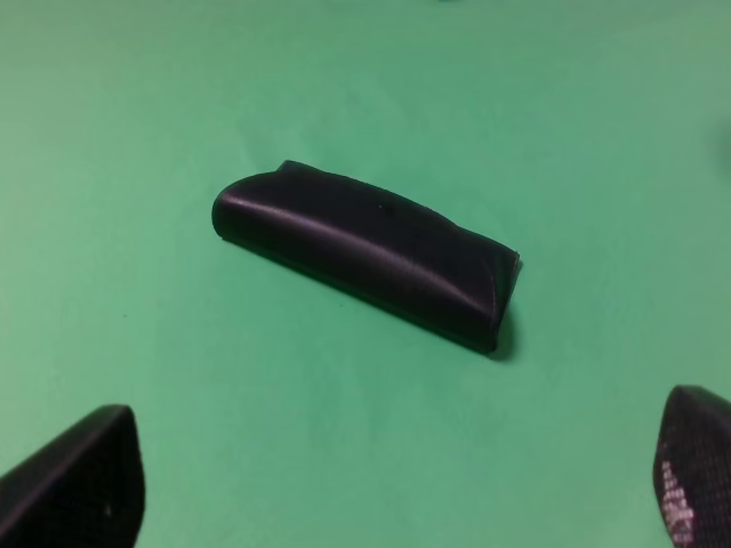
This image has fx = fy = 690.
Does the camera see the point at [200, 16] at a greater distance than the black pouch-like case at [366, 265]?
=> yes
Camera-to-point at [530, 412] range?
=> 13.7in
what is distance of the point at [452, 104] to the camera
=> 18.5in
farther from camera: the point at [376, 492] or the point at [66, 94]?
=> the point at [66, 94]
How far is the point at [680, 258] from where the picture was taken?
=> 15.9in
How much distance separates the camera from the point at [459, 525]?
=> 12.4in
